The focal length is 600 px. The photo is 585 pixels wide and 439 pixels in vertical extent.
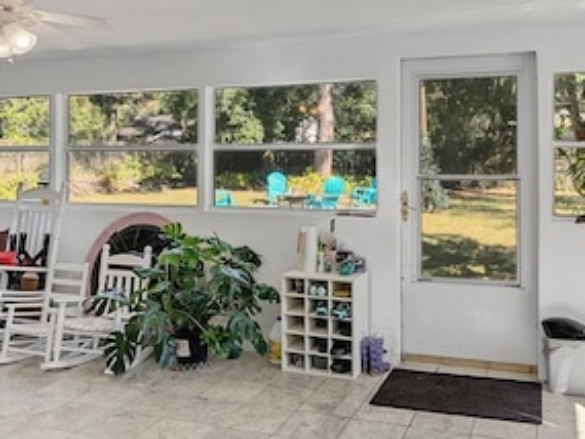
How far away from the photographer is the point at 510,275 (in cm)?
405

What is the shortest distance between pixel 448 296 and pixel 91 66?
3465mm

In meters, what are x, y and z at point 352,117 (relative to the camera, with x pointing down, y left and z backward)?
(-0.76, -0.45, -4.34)

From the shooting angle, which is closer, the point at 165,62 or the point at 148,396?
the point at 148,396

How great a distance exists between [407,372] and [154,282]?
1822mm

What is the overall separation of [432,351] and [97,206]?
9.81 ft

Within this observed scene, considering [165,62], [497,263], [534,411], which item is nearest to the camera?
[534,411]

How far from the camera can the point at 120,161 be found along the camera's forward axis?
17.2ft

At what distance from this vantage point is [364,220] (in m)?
4.26

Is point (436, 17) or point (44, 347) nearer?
point (436, 17)

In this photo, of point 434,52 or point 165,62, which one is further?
point 165,62

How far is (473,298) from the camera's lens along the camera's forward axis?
412 cm

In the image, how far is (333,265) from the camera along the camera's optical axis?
4.14m

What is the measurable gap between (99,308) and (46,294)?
15.2 inches

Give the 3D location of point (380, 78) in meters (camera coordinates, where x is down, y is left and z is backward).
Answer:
(-1.00, -0.63, -4.13)

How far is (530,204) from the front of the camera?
3935 mm

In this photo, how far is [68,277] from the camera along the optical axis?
5.41 metres

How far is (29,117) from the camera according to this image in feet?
18.2

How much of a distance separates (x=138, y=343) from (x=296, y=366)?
3.48 ft

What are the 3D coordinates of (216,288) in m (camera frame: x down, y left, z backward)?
(0.45, 0.50, -4.22)

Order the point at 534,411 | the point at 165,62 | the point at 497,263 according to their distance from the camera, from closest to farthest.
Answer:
the point at 534,411, the point at 497,263, the point at 165,62

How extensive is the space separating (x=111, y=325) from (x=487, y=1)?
10.6 feet

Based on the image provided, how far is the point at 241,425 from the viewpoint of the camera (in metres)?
3.34
